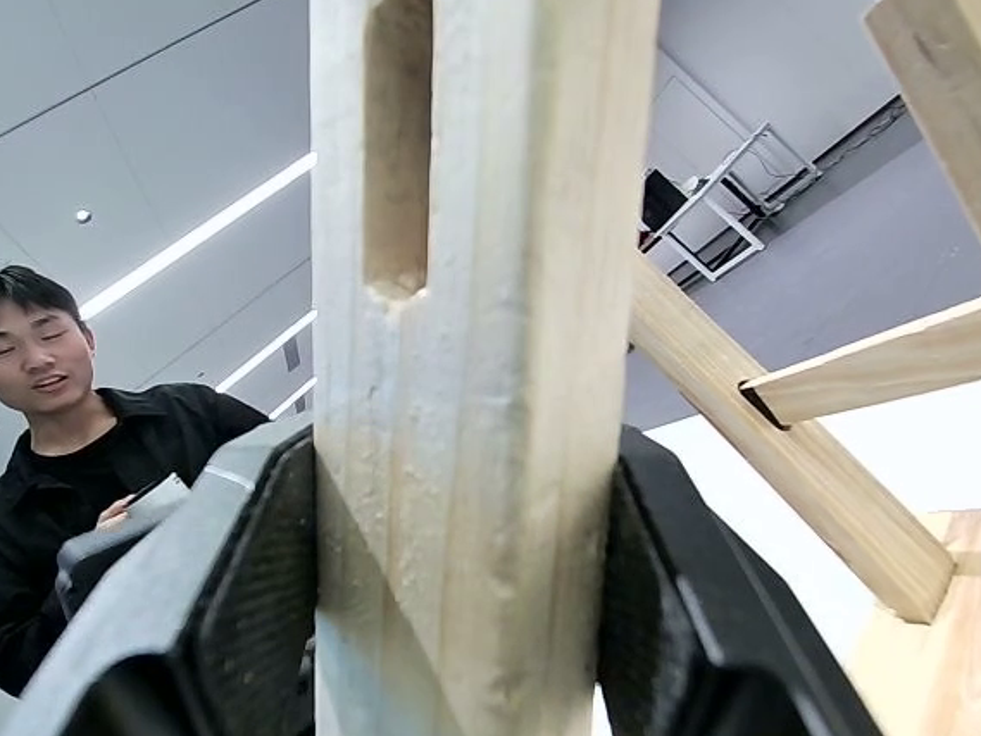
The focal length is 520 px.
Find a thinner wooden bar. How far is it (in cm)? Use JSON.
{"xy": [483, 69], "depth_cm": 5.7}
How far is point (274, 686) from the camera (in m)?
0.07
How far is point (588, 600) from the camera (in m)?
0.07
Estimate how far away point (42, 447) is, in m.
0.95
